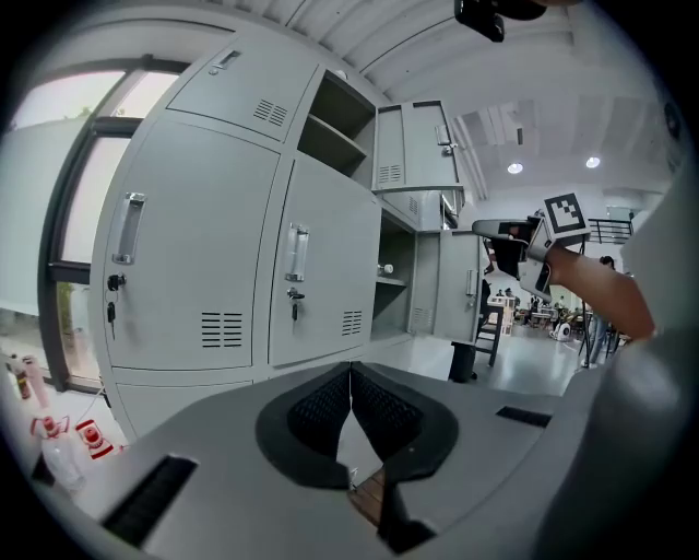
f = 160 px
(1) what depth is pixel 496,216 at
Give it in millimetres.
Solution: 4755 millimetres.
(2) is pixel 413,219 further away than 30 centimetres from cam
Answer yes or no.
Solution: yes
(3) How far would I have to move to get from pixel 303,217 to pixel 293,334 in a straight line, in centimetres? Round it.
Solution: It comes to 24 centimetres.
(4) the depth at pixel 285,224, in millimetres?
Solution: 296 millimetres from the camera.
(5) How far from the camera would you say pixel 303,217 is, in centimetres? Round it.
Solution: It's roughly 32 centimetres from the lens.
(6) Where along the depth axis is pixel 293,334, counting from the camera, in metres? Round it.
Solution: It's about 0.31 metres away.
